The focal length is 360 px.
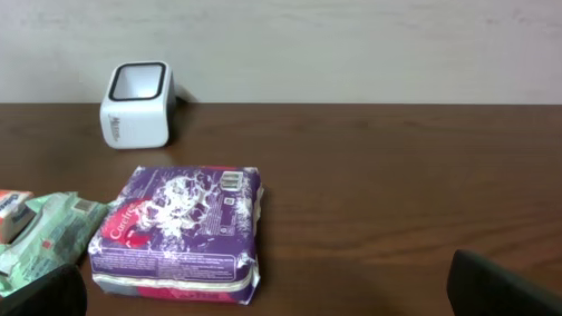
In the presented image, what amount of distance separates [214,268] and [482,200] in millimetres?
292

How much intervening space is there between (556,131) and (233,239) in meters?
0.494

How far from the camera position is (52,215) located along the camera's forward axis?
0.300 m

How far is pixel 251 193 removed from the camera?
0.308 meters

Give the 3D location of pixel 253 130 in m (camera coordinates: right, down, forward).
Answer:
(-0.040, -0.039, 0.523)

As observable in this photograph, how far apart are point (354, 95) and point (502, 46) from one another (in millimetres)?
221

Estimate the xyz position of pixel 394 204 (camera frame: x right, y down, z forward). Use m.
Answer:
(0.116, 0.048, 0.381)

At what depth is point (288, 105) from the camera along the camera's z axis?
60.1cm

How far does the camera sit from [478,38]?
0.543m

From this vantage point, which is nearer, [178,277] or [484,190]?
[178,277]

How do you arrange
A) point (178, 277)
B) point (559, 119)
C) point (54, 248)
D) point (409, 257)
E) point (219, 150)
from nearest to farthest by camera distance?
1. point (178, 277)
2. point (54, 248)
3. point (409, 257)
4. point (219, 150)
5. point (559, 119)

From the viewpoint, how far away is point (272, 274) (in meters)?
0.303

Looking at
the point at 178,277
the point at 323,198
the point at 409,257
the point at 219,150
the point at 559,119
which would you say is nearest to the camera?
the point at 178,277

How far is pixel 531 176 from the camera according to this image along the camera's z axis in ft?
1.393

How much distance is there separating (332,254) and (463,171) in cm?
20.9

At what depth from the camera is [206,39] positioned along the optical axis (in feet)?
1.808

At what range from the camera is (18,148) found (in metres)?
0.482

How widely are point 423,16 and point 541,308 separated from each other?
21.11 inches

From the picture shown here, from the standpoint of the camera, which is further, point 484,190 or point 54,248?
point 484,190

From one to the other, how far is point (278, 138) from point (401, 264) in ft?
0.810

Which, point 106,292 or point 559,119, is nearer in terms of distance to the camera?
point 106,292

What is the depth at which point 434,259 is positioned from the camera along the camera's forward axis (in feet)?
1.043

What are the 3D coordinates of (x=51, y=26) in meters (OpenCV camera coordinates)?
(-0.362, -0.209, 0.545)
